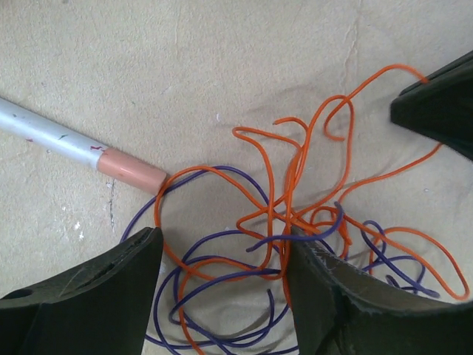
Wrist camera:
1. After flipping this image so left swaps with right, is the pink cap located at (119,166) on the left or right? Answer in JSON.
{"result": "right"}
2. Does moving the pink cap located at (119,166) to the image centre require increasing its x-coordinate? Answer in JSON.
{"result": "yes"}
